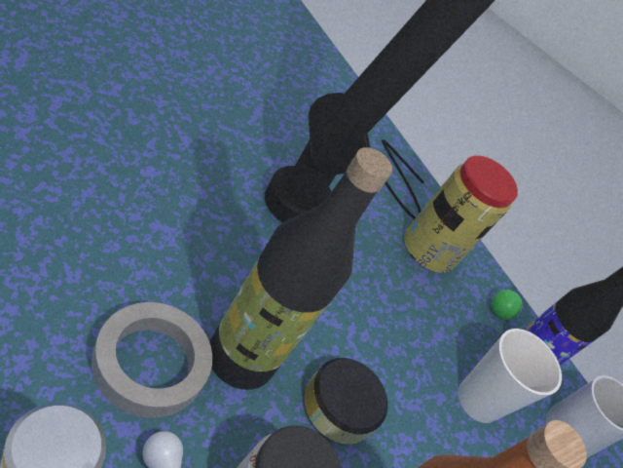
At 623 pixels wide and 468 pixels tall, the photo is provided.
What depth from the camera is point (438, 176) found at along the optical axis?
235.7 cm

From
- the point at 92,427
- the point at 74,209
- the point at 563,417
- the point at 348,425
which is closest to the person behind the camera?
the point at 92,427

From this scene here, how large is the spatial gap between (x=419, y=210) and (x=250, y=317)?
1.450 ft

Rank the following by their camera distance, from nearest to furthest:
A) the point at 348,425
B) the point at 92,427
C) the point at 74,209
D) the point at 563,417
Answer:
the point at 92,427
the point at 348,425
the point at 74,209
the point at 563,417

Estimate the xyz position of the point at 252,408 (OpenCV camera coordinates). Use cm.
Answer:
(-5.9, 17.5, 67.5)

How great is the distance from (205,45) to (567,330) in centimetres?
65.3

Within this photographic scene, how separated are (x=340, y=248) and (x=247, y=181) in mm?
357

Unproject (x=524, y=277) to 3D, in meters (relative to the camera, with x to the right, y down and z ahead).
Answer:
(0.698, 0.142, 2.203)

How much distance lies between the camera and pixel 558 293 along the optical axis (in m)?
2.223

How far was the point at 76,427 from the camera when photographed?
1.546 ft

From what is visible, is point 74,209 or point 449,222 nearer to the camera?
point 74,209

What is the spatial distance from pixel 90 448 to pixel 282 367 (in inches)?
11.09

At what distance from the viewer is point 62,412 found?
0.474m

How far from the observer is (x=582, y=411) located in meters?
0.776

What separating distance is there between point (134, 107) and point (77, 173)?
146mm

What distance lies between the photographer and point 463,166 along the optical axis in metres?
0.829

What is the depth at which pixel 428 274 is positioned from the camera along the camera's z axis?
0.906 m

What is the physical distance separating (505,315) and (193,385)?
44.7 cm

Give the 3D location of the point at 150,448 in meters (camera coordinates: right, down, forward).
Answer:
(-0.139, 0.185, 0.579)

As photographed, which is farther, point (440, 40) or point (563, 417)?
point (563, 417)

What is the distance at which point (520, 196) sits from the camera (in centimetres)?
249.5

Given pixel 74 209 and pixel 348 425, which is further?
pixel 74 209

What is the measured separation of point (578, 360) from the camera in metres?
2.059
